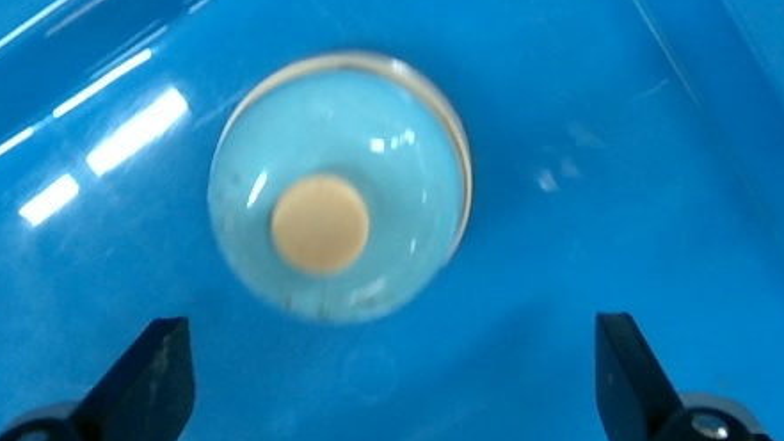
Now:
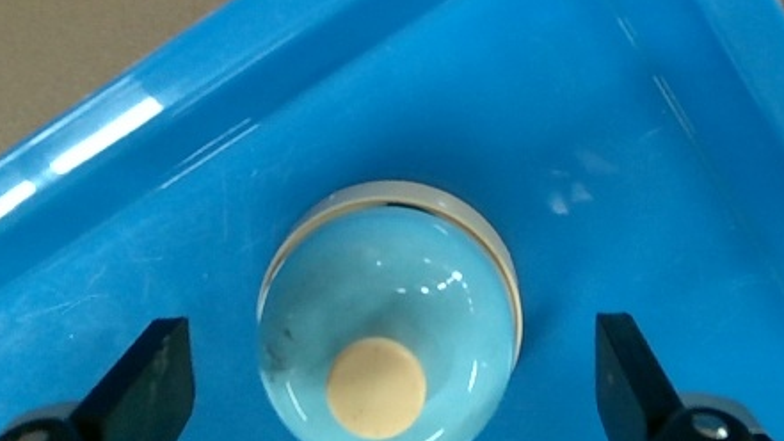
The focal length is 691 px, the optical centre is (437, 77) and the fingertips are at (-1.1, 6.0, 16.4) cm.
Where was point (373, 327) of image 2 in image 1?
[319, 168]
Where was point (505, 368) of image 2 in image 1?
[453, 225]
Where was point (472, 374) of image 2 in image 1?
[416, 225]
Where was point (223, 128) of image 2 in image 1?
out of view
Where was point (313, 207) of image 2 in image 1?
[270, 76]
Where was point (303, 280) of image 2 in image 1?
[253, 131]
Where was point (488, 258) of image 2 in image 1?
[442, 127]
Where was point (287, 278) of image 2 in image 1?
[238, 131]
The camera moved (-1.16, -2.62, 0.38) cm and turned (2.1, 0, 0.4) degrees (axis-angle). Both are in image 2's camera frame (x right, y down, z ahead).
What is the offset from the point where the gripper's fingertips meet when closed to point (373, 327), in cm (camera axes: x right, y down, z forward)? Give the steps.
Match in image 1: (319, 168)
Lens distortion: small
Without the rotation = (319, 168) rotated by (-2.1, 0, -0.4) degrees = (319, 195)
Disparity in y = 195 - 327 = -132 px
Pixels from centre = 195 - 77 = 118 px
Depth = (focal length * move down - pixels from centre * move ahead) / disparity = (691 * (-2.62) - 118 * 0.38) / (-132) = (-1810.42 - 44.84) / (-132) = -1855.26 / (-132) = 14.1 cm
Right of the camera = (x - centre x) * depth / focal length = (373 - 437) * 14.1 / 691 = -1.3 cm
Down from the camera = (y - centre y) * depth / focal length = (327 - 77) * 14.1 / 691 = 5.1 cm
Offset = (right, down, depth) - fingertips = (-1.3, 5.1, 14.1) - (-1.1, 6.0, 16.4) = (-0.2, -0.9, -2.3) cm
Between the fingers? maybe
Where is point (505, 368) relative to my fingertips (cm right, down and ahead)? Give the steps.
Match in image 1: (453, 225)
Lens distortion: small
Without the rotation = (453, 225) rotated by (-2.1, 0, -0.4) degrees = (454, 252)
Disparity in y = 252 - 368 = -116 px
Pixels from centre = 252 - 77 = 175 px
Depth = (focal length * move down - pixels from centre * move ahead) / disparity = (691 * (-2.62) - 175 * 0.38) / (-116) = (-1810.42 - 66.5) / (-116) = -1876.92 / (-116) = 16.2 cm
Right of the camera = (x - centre x) * depth / focal length = (505 - 437) * 16.2 / 691 = 1.6 cm
Down from the camera = (y - centre y) * depth / focal length = (368 - 77) * 16.2 / 691 = 6.8 cm
Offset = (right, down, depth) - fingertips = (1.6, 6.8, 16.2) - (-1.1, 6.0, 16.4) = (2.7, 0.8, -0.2) cm
Between the fingers? maybe
